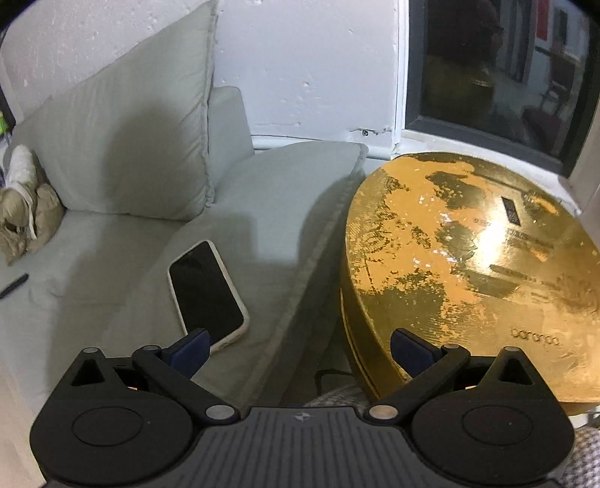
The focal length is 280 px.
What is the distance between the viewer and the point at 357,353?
0.231 m

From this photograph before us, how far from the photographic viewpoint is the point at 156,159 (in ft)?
1.527

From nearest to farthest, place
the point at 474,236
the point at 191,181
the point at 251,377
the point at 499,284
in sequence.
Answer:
the point at 499,284 → the point at 474,236 → the point at 251,377 → the point at 191,181

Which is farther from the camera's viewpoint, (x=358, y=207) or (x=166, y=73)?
(x=166, y=73)

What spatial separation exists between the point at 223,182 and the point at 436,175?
0.397 meters

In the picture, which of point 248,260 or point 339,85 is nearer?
point 248,260

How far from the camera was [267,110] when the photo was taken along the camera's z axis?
569mm

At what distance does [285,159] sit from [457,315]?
41.6 centimetres

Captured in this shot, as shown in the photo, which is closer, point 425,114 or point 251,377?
point 251,377

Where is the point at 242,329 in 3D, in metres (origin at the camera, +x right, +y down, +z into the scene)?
(-0.068, 0.073, 0.296)

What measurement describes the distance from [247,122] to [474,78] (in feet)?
1.839

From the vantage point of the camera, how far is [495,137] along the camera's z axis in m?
0.523

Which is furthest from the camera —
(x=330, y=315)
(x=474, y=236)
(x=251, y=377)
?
(x=330, y=315)

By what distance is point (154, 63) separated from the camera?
390 mm

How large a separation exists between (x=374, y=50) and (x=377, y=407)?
0.560m

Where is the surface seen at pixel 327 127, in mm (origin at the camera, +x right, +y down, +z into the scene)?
(51, -295, 556)

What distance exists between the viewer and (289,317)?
1.052 feet

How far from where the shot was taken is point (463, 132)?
546mm

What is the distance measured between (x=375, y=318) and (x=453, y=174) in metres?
0.214

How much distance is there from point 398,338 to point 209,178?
1.555 ft

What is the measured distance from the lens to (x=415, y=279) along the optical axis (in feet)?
0.726

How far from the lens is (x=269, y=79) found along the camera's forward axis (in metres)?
0.506

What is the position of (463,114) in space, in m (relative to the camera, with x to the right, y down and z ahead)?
(0.388, -0.361, 0.527)
